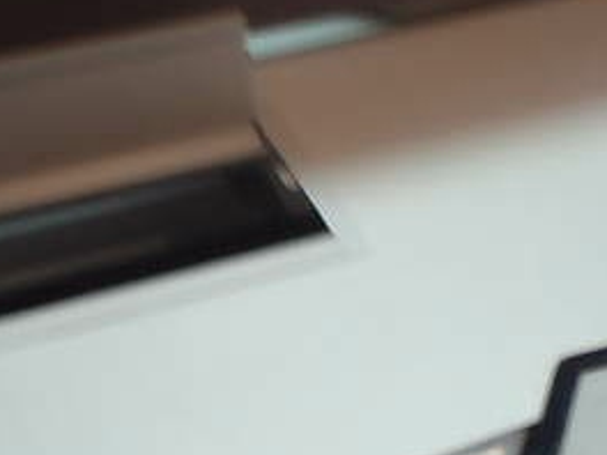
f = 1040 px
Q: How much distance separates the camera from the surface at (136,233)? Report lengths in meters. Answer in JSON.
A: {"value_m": 0.457}
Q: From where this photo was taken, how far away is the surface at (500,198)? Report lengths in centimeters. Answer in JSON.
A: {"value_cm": 47.9}
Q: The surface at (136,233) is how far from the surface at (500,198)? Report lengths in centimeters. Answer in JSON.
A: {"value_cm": 16.5}
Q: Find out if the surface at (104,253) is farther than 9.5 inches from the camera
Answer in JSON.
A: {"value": true}
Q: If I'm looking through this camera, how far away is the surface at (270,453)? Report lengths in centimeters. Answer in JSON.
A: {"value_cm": 36.8}
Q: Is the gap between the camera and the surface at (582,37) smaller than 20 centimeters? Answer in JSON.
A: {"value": false}
